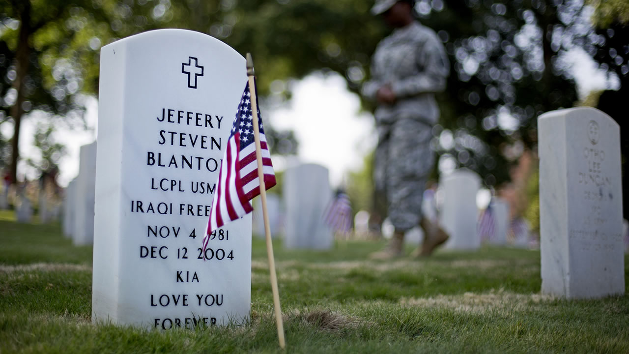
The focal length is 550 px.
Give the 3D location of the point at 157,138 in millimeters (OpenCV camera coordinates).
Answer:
(-835, -202, 2900)

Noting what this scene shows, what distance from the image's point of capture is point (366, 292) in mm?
4320

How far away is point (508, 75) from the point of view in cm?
1723

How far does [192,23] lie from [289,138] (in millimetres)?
12544

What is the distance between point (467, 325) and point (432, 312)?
290 millimetres

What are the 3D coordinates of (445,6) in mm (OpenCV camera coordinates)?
(4252, -5524, 17688)

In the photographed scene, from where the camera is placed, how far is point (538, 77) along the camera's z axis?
54.5 feet

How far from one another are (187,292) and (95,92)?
1711 centimetres

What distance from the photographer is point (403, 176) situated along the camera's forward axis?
7.80 meters

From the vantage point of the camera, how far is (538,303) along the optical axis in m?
3.94

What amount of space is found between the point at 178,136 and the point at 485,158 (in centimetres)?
1881

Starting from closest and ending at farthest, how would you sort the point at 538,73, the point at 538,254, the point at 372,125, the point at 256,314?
the point at 256,314 < the point at 538,254 < the point at 538,73 < the point at 372,125

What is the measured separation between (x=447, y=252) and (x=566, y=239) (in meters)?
5.33

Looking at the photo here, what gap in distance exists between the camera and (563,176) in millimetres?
4242

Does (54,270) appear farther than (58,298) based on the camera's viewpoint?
Yes

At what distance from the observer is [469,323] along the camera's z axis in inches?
125

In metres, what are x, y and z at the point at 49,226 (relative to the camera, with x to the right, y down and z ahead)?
(-8.01, 1.49, 16.55)

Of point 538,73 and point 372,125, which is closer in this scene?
point 538,73

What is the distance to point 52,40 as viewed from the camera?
40.0 ft

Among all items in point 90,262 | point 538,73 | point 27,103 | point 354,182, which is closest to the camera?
point 90,262

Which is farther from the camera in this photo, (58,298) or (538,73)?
(538,73)

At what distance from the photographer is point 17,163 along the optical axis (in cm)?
1490

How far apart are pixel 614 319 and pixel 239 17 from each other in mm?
18483
